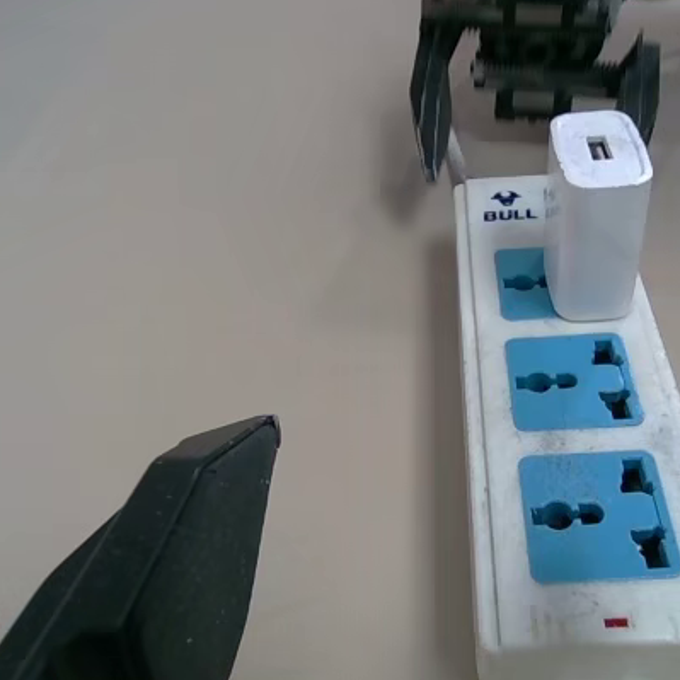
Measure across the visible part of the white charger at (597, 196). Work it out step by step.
Real size ~ 5.7 cm
Endpoints: (589, 320), (604, 111)
Size in the image = sqrt((604 - 589)**2 + (320 - 111)**2) = 210 px
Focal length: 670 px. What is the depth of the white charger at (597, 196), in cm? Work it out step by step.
Distance = focal length * real size / size in the image = 670 * 5.7 / 210 = 18.2 cm
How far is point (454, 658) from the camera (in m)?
0.172
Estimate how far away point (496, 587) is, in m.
0.147
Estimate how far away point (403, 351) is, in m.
0.242
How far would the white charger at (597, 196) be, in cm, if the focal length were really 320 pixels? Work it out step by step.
Distance = focal length * real size / size in the image = 320 * 5.7 / 210 = 8.7 cm
